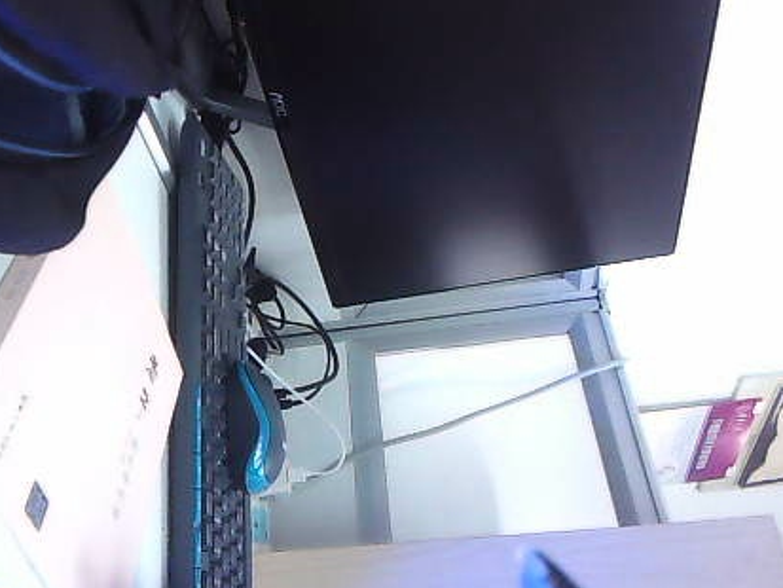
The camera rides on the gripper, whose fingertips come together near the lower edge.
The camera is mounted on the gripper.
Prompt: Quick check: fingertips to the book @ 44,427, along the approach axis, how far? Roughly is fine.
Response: about 21 centimeters

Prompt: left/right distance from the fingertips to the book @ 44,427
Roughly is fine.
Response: left: 9 centimeters

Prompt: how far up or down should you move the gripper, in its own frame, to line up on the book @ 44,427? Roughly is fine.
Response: down: 16 centimeters

